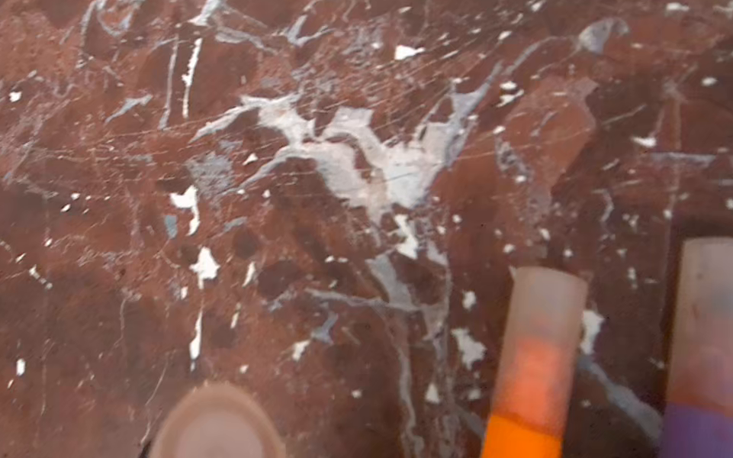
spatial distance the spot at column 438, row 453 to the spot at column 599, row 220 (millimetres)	71
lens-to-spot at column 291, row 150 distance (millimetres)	177
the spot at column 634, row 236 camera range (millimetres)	161
